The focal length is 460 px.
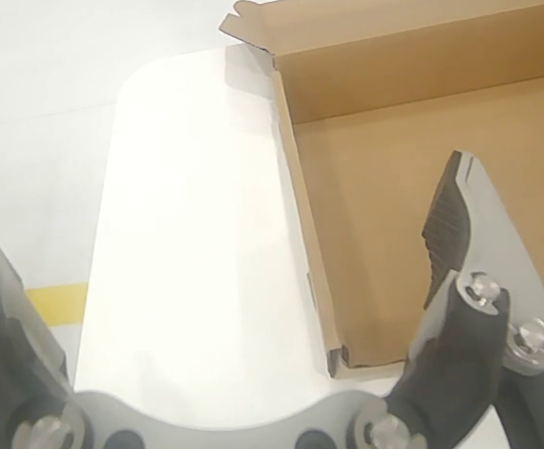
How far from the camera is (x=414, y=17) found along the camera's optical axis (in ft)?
1.205

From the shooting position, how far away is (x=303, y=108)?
0.388 metres

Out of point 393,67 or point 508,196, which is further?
point 393,67

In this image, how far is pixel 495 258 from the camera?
0.322ft

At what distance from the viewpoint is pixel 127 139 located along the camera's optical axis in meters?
0.418

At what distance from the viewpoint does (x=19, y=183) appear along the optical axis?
1356mm

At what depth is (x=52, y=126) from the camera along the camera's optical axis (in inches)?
57.20

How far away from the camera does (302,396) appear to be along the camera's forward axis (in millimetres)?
304

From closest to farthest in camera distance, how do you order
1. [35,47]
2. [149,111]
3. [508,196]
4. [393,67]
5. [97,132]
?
[508,196], [393,67], [149,111], [97,132], [35,47]

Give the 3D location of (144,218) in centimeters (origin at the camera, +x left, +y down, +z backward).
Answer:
(10.5, -0.4, -37.5)

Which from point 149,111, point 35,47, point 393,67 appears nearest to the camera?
point 393,67

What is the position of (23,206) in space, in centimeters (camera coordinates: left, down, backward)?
(74.2, -4.5, -131.5)

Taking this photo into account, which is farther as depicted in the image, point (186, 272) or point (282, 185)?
point (282, 185)

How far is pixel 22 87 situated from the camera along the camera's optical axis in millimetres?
1565

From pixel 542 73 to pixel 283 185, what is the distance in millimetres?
243

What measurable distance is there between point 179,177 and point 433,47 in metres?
0.236

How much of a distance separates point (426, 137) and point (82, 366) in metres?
0.311

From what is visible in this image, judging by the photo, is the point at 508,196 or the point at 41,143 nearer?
the point at 508,196

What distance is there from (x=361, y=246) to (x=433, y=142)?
0.361ft

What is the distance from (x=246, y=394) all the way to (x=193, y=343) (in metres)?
0.048

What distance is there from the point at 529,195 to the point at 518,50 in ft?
0.414

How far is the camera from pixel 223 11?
160.6 cm

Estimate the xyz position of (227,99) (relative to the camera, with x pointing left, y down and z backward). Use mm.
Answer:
(43, -120, -434)
